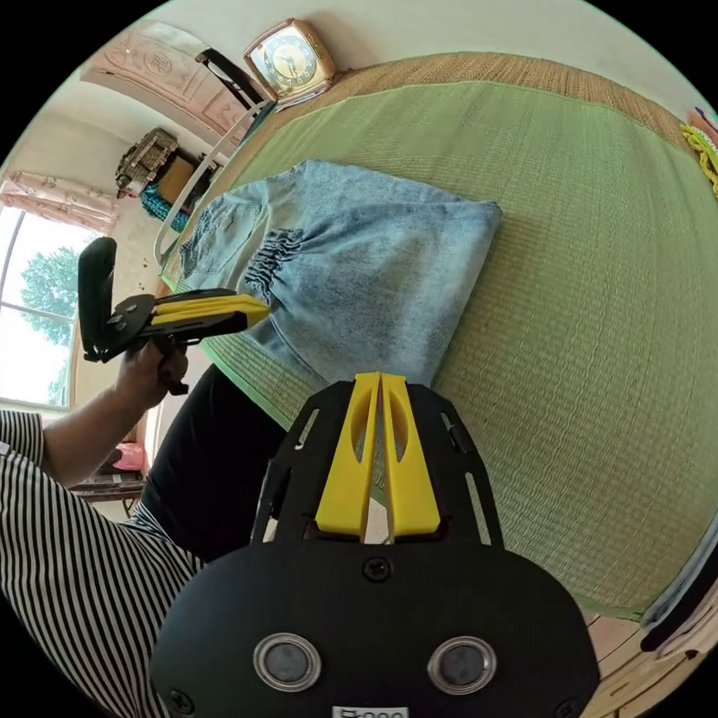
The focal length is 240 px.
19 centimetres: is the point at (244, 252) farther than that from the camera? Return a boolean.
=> True
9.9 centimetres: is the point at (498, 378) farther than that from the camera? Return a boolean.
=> True
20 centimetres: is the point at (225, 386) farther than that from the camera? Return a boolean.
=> True
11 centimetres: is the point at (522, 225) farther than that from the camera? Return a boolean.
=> True
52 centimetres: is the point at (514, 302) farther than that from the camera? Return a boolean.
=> False
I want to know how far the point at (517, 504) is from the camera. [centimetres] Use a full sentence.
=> In camera coordinates, the point at (517, 504) has a depth of 17.7 centimetres.
